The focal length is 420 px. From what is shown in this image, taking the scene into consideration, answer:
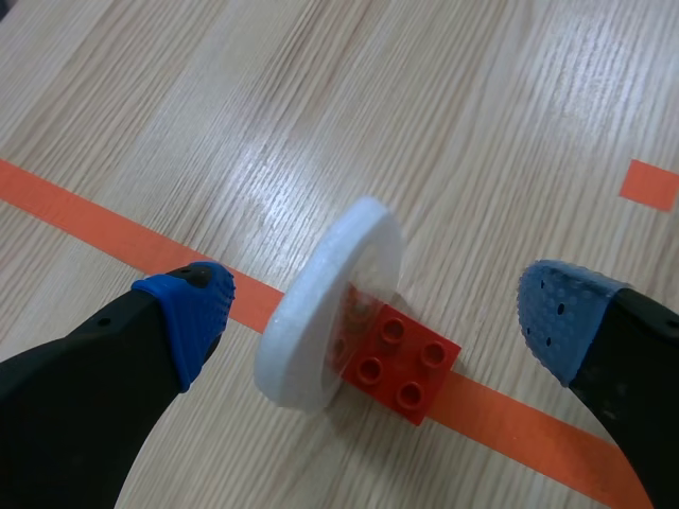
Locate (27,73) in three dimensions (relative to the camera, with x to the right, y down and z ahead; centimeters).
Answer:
(-20.8, -12.4, 27.1)

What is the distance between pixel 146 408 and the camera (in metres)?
0.089

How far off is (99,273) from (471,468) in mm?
199

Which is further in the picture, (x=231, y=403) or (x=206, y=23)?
(x=206, y=23)

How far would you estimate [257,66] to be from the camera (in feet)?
0.777

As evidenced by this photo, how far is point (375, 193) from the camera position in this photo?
7.86 inches

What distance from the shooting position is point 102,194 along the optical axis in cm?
23.0

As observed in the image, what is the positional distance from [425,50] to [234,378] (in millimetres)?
191

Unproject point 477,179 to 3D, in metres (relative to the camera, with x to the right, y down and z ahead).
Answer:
(0.062, -0.038, 0.192)

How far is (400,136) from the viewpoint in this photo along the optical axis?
0.206 meters

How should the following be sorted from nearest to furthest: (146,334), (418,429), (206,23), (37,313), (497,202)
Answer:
(146,334)
(418,429)
(497,202)
(37,313)
(206,23)

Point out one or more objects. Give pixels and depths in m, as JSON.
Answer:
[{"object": "red brick", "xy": [402, 363], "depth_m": 0.157}]

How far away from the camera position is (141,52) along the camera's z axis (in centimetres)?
25.8

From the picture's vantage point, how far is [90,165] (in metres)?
0.238

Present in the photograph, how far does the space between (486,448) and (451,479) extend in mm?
18

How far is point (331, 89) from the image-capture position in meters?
0.222

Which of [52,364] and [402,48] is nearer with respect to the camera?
[52,364]

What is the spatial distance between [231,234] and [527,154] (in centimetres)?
14.6
